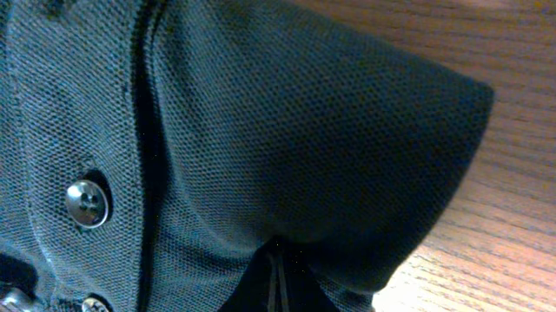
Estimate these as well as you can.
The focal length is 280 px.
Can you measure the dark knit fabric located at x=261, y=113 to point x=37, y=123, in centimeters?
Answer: 6.8
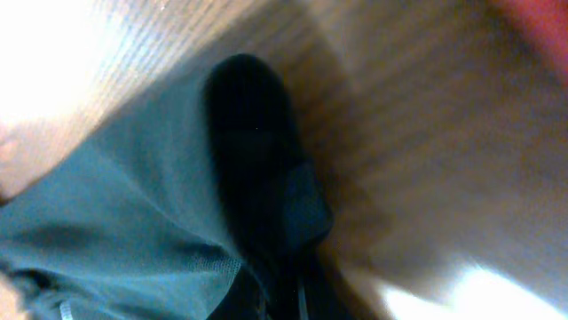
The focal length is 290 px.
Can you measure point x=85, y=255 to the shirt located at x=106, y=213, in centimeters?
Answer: 6.1
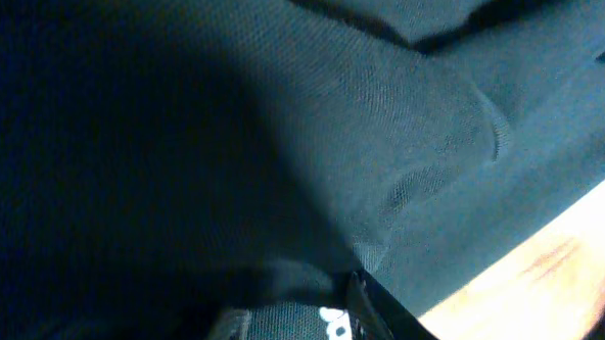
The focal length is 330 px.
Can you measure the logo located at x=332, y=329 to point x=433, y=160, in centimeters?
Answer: 6.7
